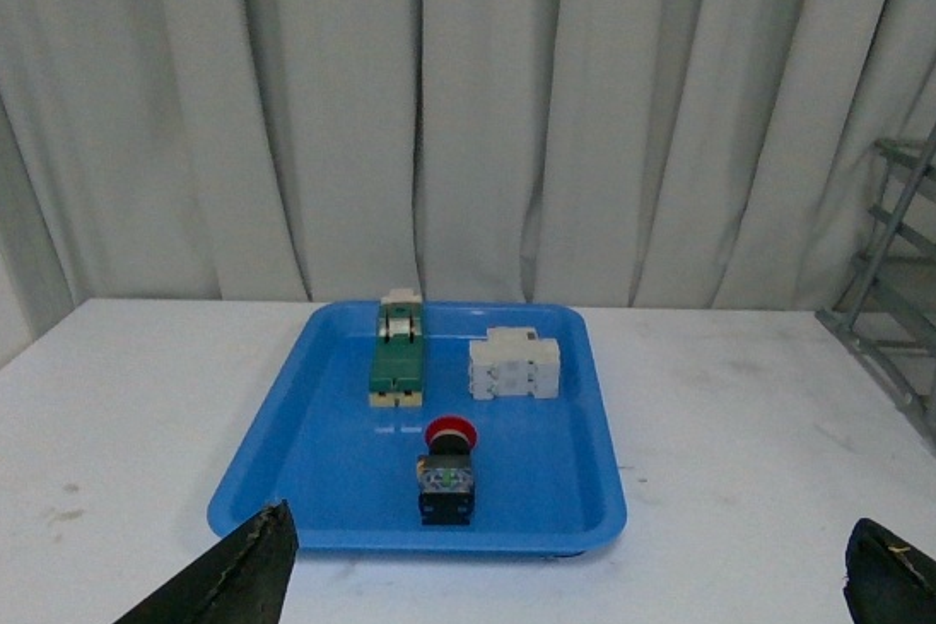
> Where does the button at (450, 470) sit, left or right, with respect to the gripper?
left
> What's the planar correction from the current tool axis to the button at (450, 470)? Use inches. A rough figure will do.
left 2, down 9
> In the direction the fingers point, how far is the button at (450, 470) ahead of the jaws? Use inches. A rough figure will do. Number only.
11
